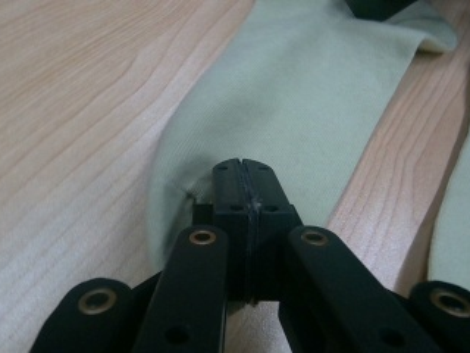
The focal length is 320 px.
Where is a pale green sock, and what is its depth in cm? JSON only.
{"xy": [282, 106], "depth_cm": 11.6}
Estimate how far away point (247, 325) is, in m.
0.097
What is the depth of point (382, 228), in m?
0.113
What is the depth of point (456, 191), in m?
0.118
